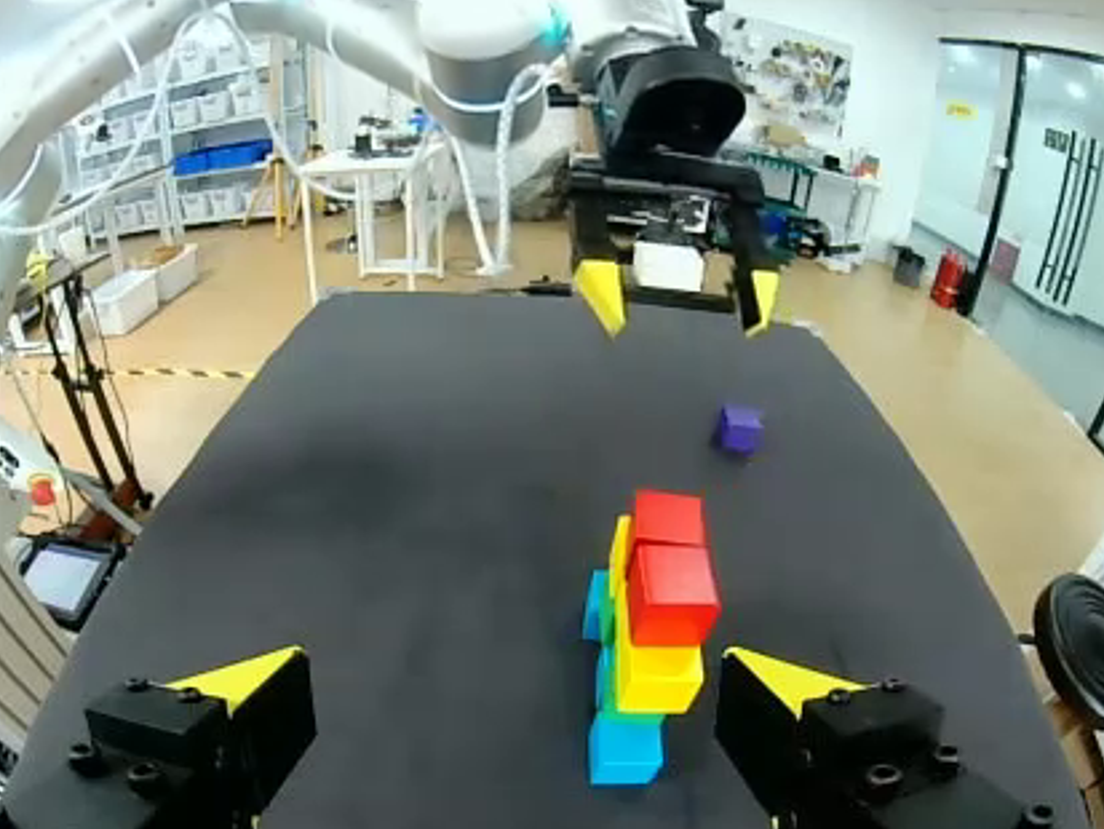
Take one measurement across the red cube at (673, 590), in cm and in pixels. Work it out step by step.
Physical span ≈ 3.9 cm
Endpoints: (673, 546), (673, 645)
Apparent span = 645 − 546 = 99 px
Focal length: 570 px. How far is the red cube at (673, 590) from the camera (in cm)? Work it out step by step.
Depth = focal length × physical span / apparent span = 570 × 3.9 / 99 = 22.5 cm
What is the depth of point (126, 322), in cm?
229.9
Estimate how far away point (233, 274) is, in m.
2.923
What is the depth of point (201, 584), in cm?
32.5
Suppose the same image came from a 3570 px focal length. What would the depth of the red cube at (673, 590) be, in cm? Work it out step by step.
Depth = focal length × physical span / apparent span = 3570 × 3.9 / 99 = 140.6 cm
